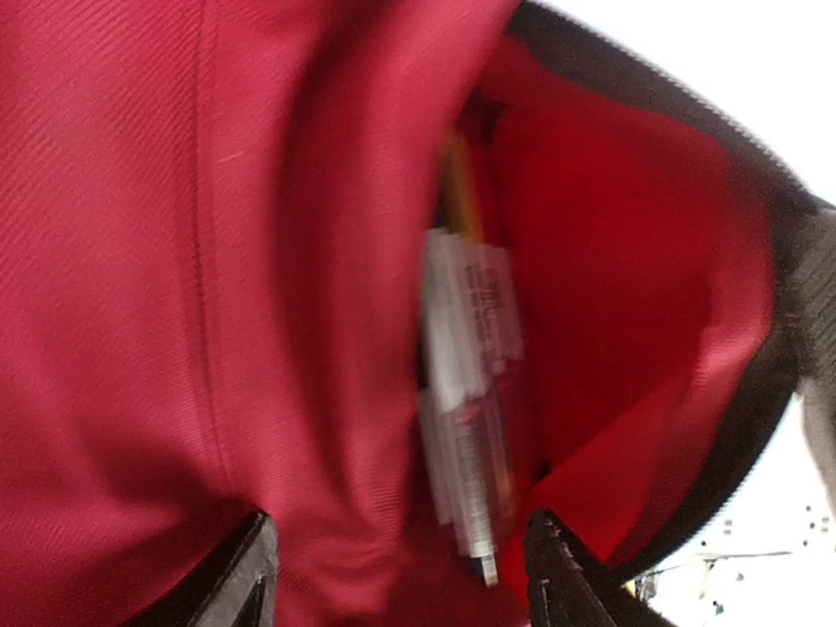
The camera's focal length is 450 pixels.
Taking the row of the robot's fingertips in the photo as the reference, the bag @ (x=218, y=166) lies above it.
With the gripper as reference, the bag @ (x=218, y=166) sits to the left.
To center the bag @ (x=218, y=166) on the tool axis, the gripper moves 0.04 meters left and 0.08 meters up.
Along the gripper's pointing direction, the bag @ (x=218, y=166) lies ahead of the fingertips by 0.02 meters.
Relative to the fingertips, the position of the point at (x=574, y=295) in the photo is higher.
